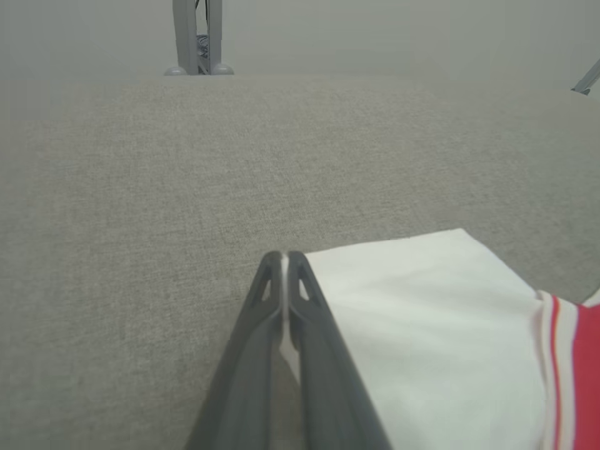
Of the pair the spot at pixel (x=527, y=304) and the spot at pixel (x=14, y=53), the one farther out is the spot at pixel (x=14, y=53).
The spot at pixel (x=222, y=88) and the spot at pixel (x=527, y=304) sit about 25.1 cm from each other.
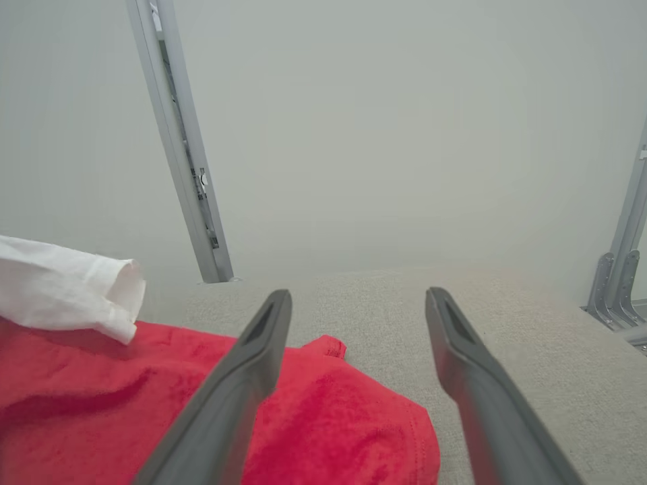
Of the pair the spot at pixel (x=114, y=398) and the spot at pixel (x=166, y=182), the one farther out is the spot at pixel (x=166, y=182).
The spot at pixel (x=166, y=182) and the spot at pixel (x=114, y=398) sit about 58.8 cm from each other.
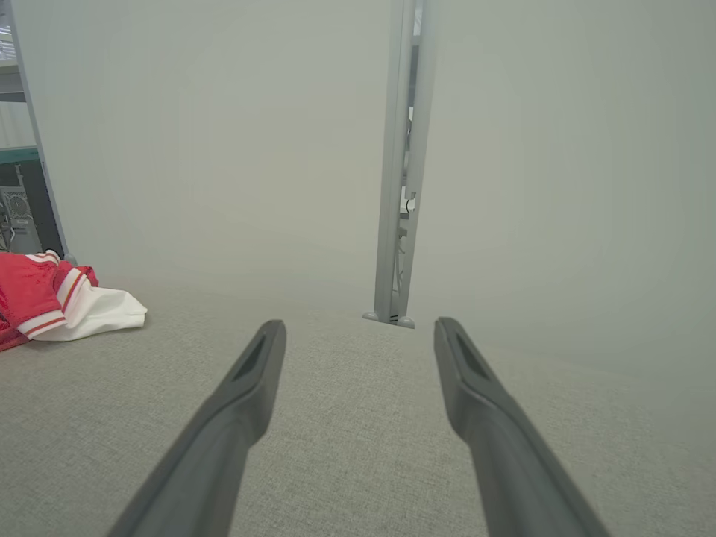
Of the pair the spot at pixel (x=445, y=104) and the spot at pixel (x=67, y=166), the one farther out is the spot at pixel (x=67, y=166).
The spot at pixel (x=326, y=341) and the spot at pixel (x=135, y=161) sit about 77.4 cm from each other.
